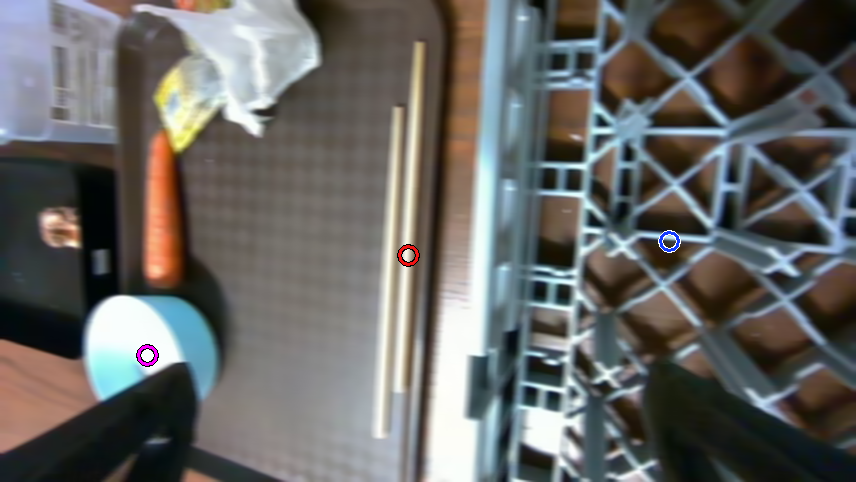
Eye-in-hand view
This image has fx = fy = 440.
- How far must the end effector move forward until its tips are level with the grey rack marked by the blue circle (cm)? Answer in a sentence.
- The grey rack marked by the blue circle lies ahead of the gripper tips, along the gripper axis, by 14.6 cm.
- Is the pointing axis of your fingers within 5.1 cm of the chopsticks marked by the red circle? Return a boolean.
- False
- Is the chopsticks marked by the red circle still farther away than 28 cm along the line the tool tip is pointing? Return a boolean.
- False
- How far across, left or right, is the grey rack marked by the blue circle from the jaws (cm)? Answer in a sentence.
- With respect to the gripper tips, the lateral displacement of the grey rack marked by the blue circle is 13.5 cm right.
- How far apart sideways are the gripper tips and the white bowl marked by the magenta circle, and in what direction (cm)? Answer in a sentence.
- Compared with the fingertips, the white bowl marked by the magenta circle sits off to the side by 26.3 cm left.
